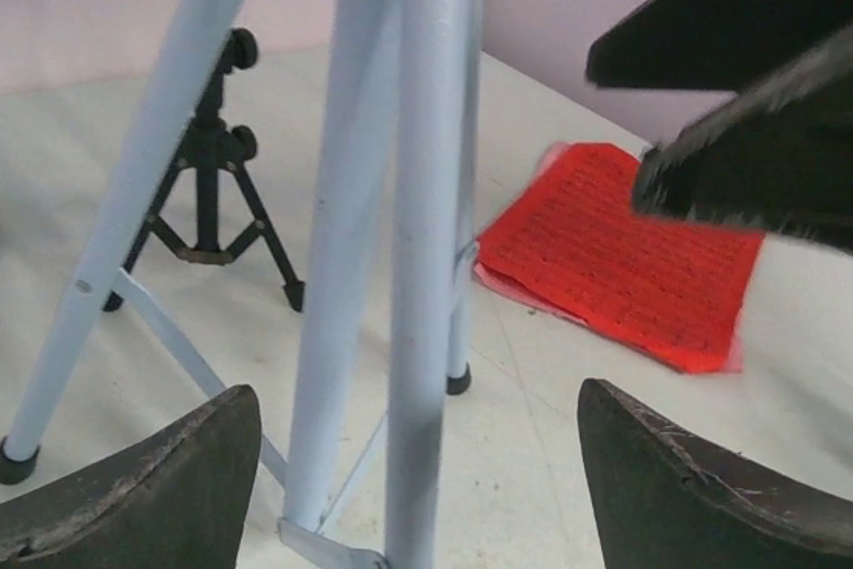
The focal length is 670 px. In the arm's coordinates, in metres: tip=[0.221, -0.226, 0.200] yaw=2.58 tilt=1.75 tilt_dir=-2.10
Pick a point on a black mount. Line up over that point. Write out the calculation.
Black mount: pixel (218, 146)
Spot straight below the gripper: (414, 395)
Gap right in the image ≈ -0.100 m
Gap up in the image ≈ 0.254 m
Image right, in the arm's axes = (cos(yaw), sin(yaw)) = (cos(2.58), sin(2.58)) = (-0.846, 0.533)
Image up, in the arm's axes = (-sin(yaw), cos(yaw)) = (-0.533, -0.846)
Move = gap right × image right + gap up × image up = -0.100 × (-0.846, 0.533) + 0.254 × (-0.533, -0.846) = (-0.051, -0.268) m
Goal = tip + move = (0.221, -0.226) + (-0.051, -0.268) = (0.170, -0.494) m
Distance to move = √((-0.051)² + (-0.268)²) = 0.273 m
Lined up before the move (within 0.02 m)? 0.273 ≥ 0.02, so no
